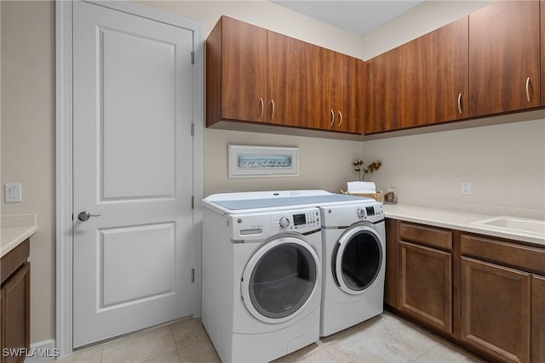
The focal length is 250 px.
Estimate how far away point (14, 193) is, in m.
1.528
